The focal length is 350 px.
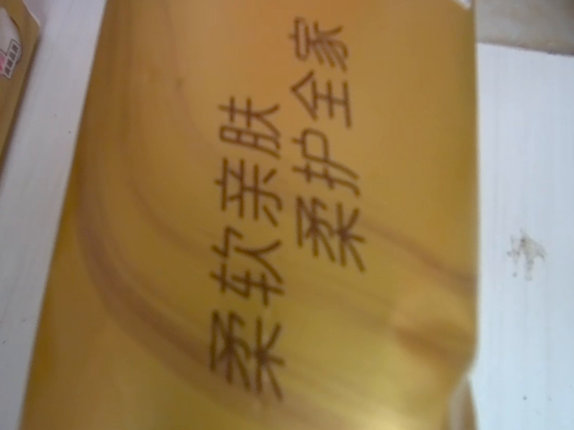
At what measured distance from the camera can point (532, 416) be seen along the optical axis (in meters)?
0.13

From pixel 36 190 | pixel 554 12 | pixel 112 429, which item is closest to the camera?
pixel 112 429

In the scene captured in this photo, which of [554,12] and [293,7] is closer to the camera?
[293,7]

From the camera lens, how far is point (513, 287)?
0.14m

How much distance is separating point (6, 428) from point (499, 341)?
18.1cm

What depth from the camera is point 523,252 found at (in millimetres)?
148

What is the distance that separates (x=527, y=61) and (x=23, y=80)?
22.3cm

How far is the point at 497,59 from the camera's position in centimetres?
16.7

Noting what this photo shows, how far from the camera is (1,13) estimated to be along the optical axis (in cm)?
12.6

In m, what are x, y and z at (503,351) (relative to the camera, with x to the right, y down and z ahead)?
(0.077, 0.046, 0.139)

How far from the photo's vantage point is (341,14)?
6.6cm

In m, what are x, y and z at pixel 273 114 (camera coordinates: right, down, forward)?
(-0.002, -0.015, 0.058)

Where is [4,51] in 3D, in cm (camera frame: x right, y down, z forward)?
(-11.5, -6.2, 13.0)

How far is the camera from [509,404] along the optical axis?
134 millimetres

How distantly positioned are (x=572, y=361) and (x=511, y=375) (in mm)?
22

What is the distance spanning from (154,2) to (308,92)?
3.2cm

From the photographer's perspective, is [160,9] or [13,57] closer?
[160,9]

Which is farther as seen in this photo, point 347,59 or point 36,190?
point 36,190

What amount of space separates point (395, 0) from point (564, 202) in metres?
0.13

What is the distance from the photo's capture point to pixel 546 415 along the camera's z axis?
0.13m

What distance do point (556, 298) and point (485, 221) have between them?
35 mm

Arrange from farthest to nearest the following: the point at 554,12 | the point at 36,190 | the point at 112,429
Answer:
the point at 554,12
the point at 36,190
the point at 112,429

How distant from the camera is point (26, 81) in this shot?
0.15 metres
